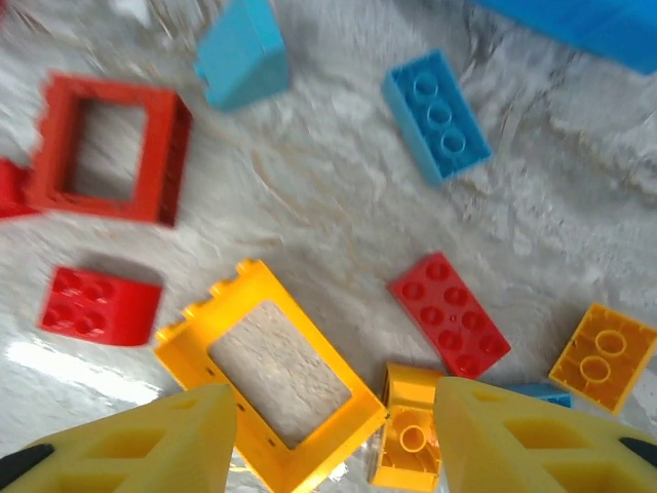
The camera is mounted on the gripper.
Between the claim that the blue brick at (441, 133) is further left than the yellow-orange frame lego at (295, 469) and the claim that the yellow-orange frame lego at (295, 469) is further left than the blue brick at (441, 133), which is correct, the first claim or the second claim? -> the second claim
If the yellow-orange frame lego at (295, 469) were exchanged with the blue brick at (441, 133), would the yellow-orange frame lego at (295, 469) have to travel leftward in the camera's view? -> no
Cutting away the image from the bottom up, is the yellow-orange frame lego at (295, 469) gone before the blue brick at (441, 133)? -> yes
